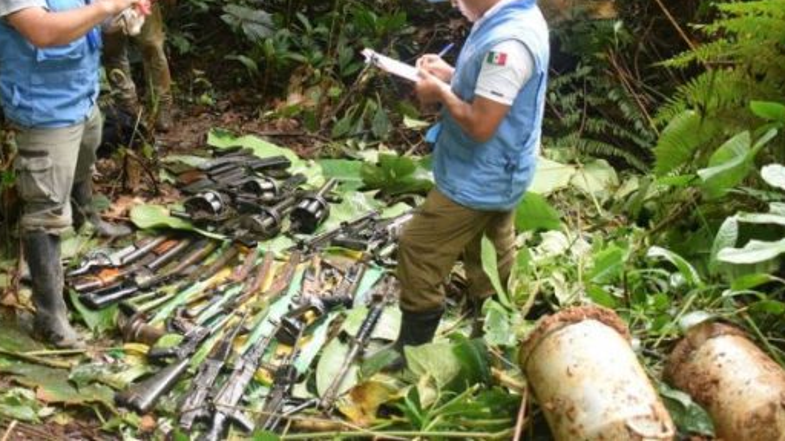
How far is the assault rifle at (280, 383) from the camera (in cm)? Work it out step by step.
Endpoints: (301, 337), (264, 431)
Physical span: about 38.0 cm
Span in pixels = sqrt((301 - 264)^2 + (431 - 337)^2) = 101 px
Focal length: about 930 px
Depth = focal length * physical span / span in pixels = 930 * 38.0 / 101 = 349.9 cm
